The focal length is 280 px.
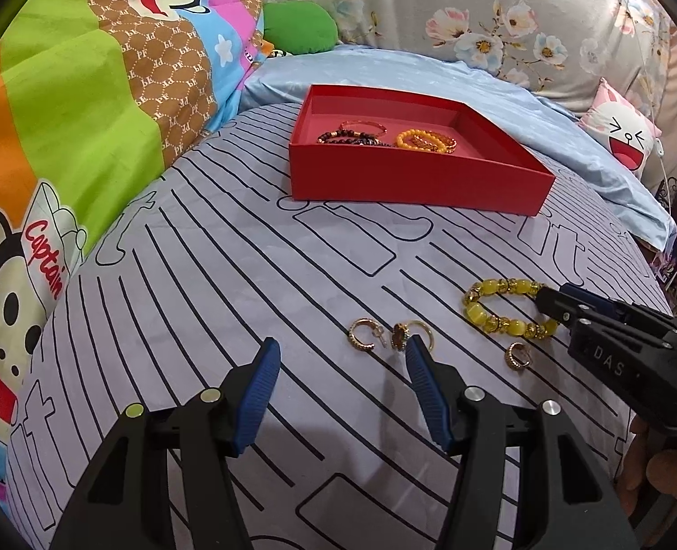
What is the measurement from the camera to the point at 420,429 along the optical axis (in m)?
0.111

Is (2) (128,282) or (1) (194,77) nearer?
(2) (128,282)

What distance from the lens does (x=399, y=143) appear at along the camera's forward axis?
285mm

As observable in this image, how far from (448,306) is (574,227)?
8.99 inches

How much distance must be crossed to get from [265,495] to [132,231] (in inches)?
8.31

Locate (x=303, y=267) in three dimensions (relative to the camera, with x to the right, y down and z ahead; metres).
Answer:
(-0.021, -0.005, 0.169)

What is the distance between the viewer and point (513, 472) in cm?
9.0

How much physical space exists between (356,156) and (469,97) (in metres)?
0.492

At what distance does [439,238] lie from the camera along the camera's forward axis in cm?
19.3

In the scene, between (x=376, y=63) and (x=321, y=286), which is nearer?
(x=321, y=286)

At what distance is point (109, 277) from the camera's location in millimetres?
151

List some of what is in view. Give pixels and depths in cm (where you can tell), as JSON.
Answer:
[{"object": "floral pillow", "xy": [498, 31]}, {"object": "bright cartoon quilt", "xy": [72, 157]}, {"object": "bracelet", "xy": [503, 307]}, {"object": "red box", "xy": [413, 188], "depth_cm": 20.5}]

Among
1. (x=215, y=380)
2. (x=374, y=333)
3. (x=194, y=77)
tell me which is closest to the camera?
(x=215, y=380)

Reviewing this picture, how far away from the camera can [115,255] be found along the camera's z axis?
16.3 cm

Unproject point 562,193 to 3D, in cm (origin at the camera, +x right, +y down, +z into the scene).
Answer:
(31.3, -11.2, 27.9)

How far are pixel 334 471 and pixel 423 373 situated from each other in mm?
59

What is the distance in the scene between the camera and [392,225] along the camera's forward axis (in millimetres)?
199

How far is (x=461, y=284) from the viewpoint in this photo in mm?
168
